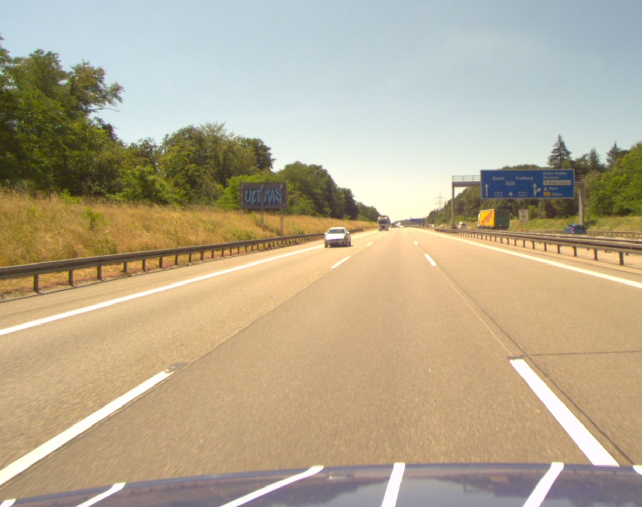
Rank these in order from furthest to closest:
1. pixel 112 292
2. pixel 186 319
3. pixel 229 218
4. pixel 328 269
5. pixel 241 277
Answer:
pixel 229 218 > pixel 328 269 > pixel 241 277 > pixel 112 292 > pixel 186 319

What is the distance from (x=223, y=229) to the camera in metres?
33.2

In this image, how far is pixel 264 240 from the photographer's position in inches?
1350

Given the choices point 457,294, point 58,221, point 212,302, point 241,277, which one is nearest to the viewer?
point 457,294

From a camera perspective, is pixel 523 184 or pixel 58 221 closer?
pixel 58 221

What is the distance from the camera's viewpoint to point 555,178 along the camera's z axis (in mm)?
65899

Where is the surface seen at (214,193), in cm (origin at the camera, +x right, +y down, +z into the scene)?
(-1660, -999, 8075)

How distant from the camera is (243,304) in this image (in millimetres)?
10775

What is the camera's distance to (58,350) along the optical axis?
7563mm

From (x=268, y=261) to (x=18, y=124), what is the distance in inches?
912

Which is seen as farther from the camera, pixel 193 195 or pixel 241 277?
pixel 193 195

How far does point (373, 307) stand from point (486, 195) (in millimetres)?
64237

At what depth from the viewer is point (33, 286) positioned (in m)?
14.9

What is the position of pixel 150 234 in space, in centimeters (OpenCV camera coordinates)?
(-865, -111, 2660)

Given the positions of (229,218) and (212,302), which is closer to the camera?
(212,302)

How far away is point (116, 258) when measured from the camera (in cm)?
1737

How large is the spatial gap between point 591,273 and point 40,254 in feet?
56.8

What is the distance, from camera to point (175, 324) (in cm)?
898

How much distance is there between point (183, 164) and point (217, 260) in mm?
60009

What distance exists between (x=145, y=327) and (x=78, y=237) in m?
13.0

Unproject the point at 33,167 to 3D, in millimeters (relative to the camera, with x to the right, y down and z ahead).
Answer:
(-18294, -5734, 34113)

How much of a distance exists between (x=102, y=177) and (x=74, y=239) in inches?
1368

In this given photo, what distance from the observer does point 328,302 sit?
10.3 m
